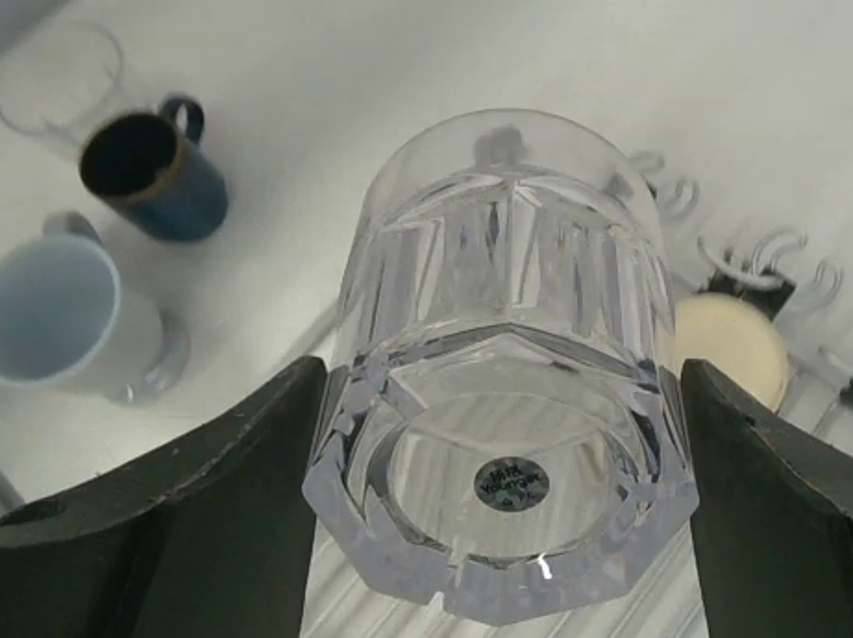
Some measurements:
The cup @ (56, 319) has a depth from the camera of 41.9cm.
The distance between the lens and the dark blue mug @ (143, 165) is 46.5cm.
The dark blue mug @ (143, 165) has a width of 6.8cm.
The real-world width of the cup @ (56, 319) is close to 7.5cm.
